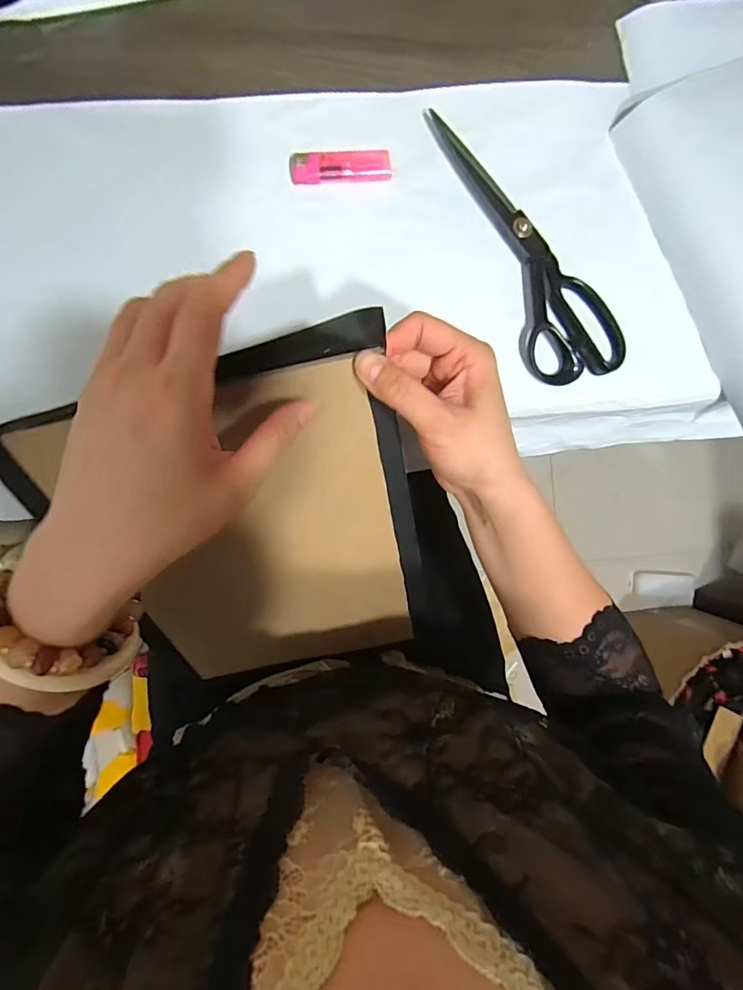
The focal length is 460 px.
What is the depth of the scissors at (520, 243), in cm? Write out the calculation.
Edge pixels: (430, 108), (543, 383)
Physical span across the view ≈ 24.3 cm
Span in pixels = √((543 − 430)² + (383 − 108)²) = 297 px
Distance = focal length × physical span ÷ span in pixels = 460 × 24.3 ÷ 297 = 37.6 cm
